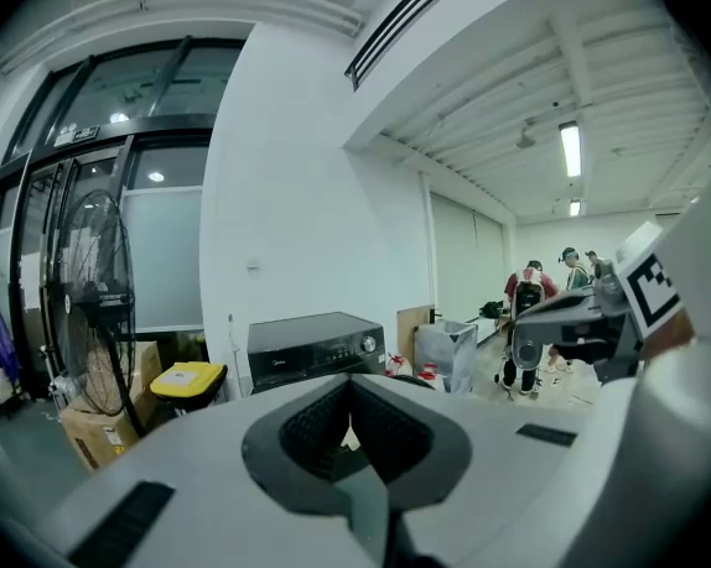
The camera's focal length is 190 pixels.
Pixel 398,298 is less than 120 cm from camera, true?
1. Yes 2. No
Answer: 2. No
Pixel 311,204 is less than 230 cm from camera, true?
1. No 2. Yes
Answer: 2. Yes
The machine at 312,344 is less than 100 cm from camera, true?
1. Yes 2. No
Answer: 1. Yes
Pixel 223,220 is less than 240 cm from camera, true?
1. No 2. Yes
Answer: 2. Yes
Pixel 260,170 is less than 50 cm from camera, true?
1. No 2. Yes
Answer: 1. No
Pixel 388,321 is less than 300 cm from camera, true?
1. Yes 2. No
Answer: 1. Yes
